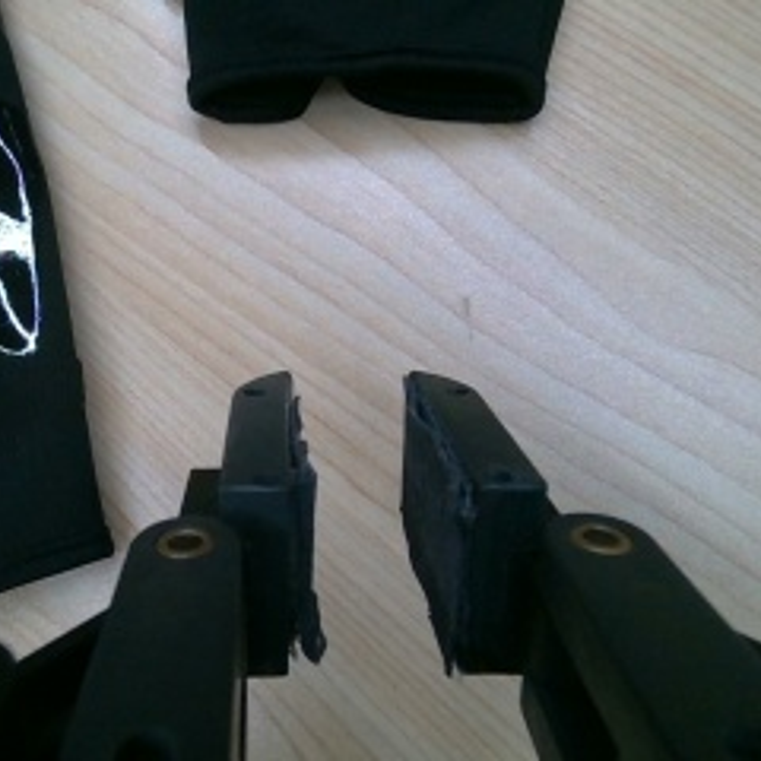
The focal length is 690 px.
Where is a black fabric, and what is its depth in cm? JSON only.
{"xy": [439, 58], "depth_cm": 15.3}
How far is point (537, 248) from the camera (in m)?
0.158
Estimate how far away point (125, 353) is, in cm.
16.0
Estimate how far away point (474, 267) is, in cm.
15.8
